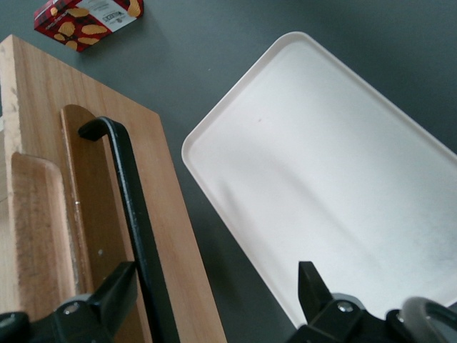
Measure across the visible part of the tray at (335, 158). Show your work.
Real size ≈ 27.5 cm
Edge pixels: (264, 280), (413, 120)
Size in pixels = √((413 − 264)² + (280 − 120)²) = 219 px
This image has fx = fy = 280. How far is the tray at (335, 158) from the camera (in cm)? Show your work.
Depth = focal length × real size ÷ size in pixels = 280 × 27.5 ÷ 219 = 35.2 cm
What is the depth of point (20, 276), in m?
0.120
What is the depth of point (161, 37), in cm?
52.8
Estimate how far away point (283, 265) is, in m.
0.368
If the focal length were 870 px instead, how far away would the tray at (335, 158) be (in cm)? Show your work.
Depth = focal length × real size ÷ size in pixels = 870 × 27.5 ÷ 219 = 109.2 cm
